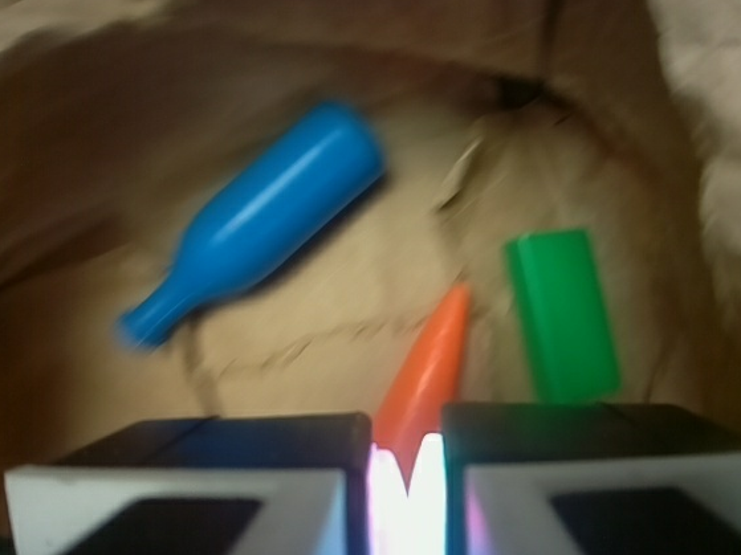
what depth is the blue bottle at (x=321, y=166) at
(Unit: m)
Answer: The depth is 0.143 m.
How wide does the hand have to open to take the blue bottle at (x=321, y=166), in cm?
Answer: 3.1 cm, roughly.
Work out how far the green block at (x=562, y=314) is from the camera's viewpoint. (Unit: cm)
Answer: I'd say 15.2 cm.
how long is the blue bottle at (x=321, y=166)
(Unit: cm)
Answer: It's about 11.1 cm long.
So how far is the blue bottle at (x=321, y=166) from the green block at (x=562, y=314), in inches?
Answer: I'd say 3.8 in.
